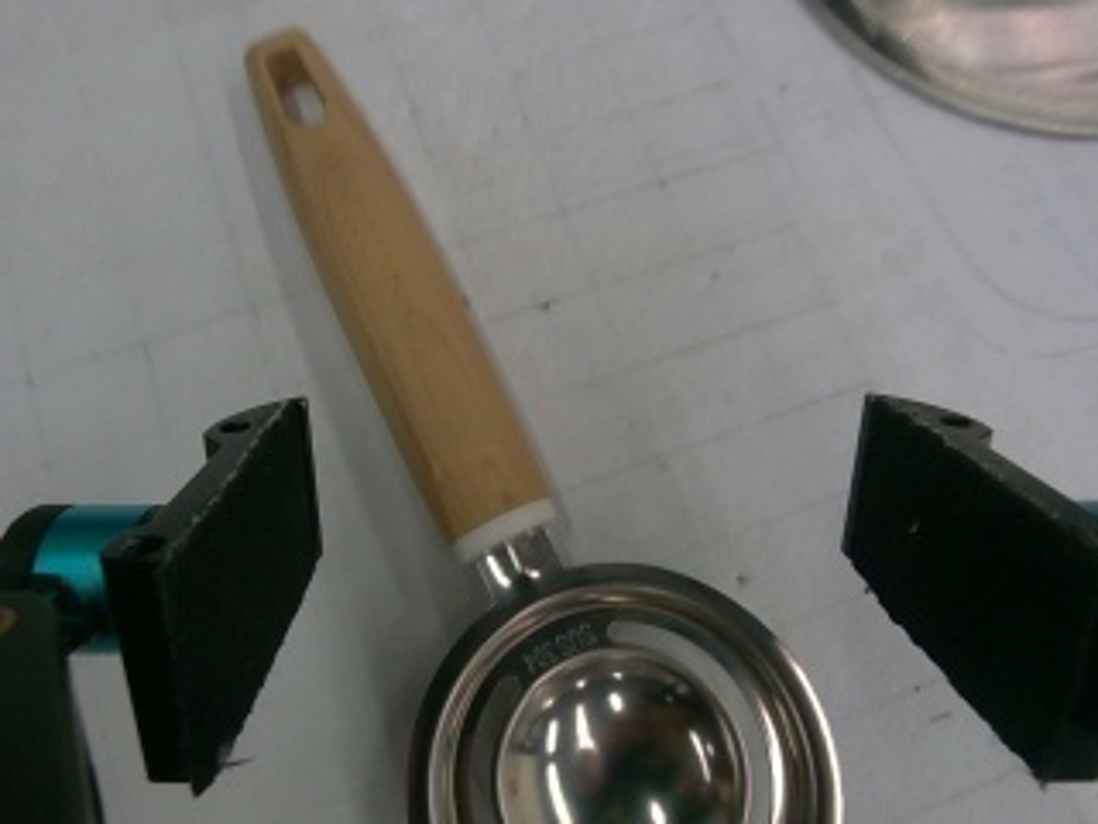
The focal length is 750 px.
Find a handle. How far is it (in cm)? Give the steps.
Pixel: (396, 296)
Endpoints: (337, 314), (443, 264)
Apparent size = sqrt((443 - 337)^2 + (314 - 264)^2) = 117 px
Actual size ≈ 2.3 cm
Distance from the camera = focal length * actual size / apparent size = 750 * 2.3 / 117 = 14.7 cm
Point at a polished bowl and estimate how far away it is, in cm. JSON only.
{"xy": [1061, 66], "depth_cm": 17.6}
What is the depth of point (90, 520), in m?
0.08
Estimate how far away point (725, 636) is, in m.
0.13
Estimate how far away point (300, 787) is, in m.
0.14
